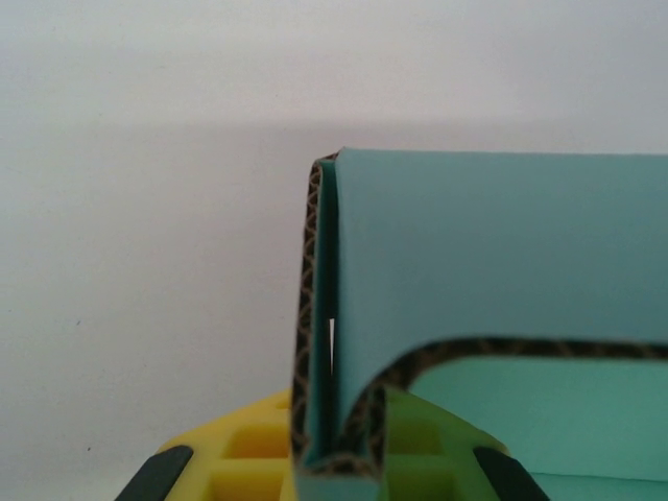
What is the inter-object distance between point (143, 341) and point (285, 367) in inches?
2.26

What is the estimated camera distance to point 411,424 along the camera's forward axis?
0.233ft

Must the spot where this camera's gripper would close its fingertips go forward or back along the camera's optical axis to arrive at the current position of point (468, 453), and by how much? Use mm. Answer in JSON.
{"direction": "back", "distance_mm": 32}

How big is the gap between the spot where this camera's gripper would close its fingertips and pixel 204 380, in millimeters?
87

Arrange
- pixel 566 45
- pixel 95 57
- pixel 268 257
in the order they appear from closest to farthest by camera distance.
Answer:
pixel 268 257
pixel 95 57
pixel 566 45

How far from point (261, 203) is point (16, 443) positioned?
129 mm

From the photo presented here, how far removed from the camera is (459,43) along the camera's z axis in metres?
0.255

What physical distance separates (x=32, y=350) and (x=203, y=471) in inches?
5.31

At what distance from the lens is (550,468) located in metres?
0.097

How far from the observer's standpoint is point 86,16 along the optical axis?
0.699 ft

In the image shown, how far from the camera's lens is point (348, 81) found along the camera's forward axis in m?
0.228

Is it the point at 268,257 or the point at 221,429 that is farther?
the point at 268,257

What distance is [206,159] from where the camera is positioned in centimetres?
19.5

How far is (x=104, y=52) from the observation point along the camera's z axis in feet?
0.679

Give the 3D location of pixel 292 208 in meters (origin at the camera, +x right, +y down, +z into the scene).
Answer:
(-0.018, -0.020, 0.194)

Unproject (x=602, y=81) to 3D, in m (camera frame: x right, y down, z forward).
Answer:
(0.179, -0.111, 0.266)

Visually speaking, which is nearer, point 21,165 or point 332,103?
point 21,165

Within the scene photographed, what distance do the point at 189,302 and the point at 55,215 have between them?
0.069 metres

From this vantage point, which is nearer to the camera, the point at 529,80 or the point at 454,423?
the point at 454,423

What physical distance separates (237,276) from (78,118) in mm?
108

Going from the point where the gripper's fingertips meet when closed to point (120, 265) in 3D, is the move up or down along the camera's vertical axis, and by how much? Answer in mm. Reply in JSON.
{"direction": "up", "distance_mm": 28}

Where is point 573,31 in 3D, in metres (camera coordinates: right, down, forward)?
(0.168, -0.151, 0.279)

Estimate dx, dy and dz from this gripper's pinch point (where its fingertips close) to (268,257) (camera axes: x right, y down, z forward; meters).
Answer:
(-0.029, -0.032, 0.090)

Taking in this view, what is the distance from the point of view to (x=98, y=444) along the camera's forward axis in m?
0.147

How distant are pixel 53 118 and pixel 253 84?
0.096m

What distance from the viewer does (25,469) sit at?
14.0cm

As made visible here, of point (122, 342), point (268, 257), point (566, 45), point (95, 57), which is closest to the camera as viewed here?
point (122, 342)
